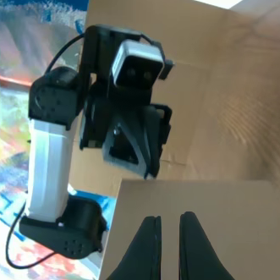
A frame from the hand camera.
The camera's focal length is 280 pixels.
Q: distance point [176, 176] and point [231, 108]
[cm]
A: 51
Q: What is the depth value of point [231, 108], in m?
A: 0.68
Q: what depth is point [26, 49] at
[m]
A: 1.02
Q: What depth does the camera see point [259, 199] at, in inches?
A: 10
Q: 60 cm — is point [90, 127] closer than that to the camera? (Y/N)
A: Y.
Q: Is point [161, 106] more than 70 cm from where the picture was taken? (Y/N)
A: N.
